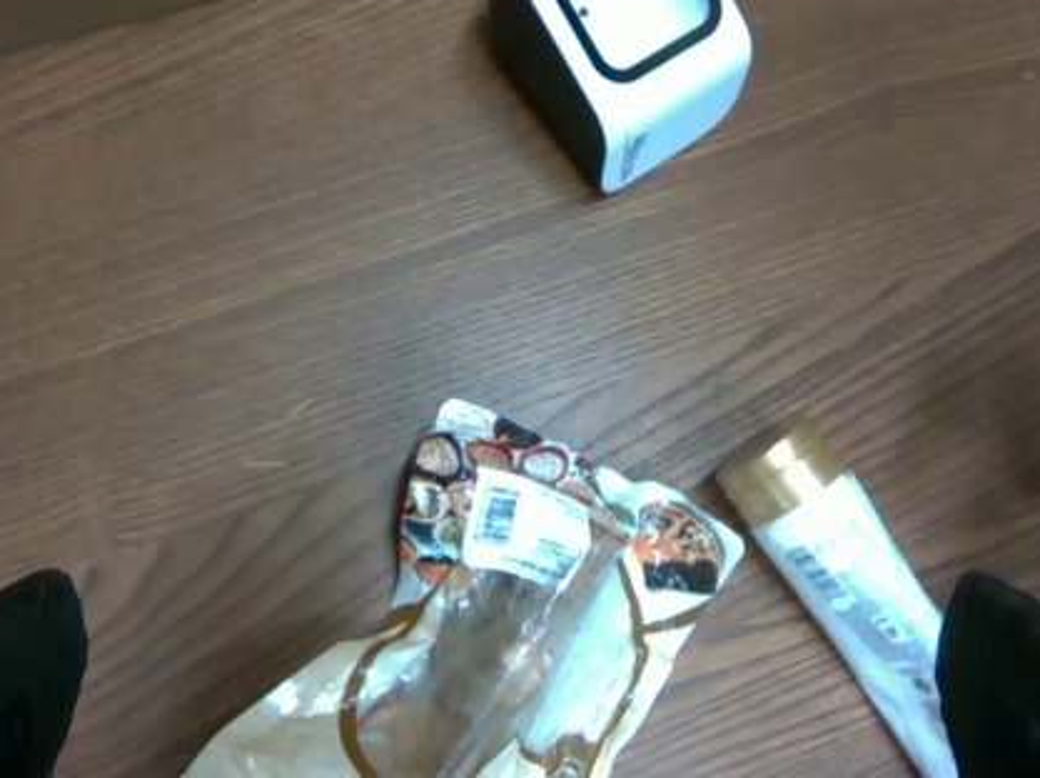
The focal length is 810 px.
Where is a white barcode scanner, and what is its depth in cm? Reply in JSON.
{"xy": [622, 38], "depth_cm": 35.0}
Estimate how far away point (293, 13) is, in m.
0.420
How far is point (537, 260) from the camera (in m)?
0.394
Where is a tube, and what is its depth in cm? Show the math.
Pixel: (799, 494)
Opposite edges: (824, 627), (909, 571)
Size in the image = √((909 - 824)² + (627 - 571)²) = 102 px
Actual size ≈ 4.2 cm
Depth = focal length · actual size / size in the image = 810 · 4.2 / 102 = 33.4 cm
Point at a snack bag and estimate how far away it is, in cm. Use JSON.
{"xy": [564, 562], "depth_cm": 31.7}
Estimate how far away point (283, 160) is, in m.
0.397
